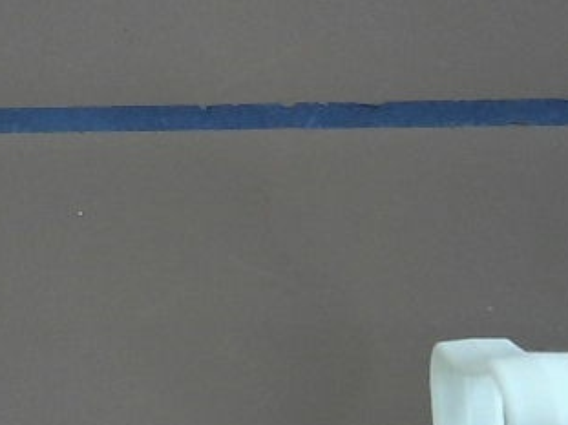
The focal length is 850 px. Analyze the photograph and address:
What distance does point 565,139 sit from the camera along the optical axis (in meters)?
0.321

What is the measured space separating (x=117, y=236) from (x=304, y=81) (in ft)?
0.312

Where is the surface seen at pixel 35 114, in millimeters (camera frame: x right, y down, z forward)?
(-98, -39, 342)

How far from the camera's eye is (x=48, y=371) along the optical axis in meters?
0.341

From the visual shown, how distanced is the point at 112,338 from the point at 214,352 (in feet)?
0.137

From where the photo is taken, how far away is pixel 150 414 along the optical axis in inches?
13.25

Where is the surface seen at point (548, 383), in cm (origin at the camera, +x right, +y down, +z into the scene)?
(4.7, 3.1, 14.9)

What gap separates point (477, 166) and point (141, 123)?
0.430ft

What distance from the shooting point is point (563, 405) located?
0.483ft

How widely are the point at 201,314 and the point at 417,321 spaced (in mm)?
85

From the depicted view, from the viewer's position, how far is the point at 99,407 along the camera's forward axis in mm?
339

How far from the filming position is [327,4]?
331mm

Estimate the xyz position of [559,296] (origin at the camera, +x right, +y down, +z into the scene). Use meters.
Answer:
(0.105, 0.032, 0.321)

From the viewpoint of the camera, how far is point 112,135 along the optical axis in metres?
0.339

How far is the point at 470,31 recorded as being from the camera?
326 millimetres

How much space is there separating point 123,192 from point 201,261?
41 mm

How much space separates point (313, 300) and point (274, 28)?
10.6cm

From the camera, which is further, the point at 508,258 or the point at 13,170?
the point at 13,170

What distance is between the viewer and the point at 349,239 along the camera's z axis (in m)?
0.329
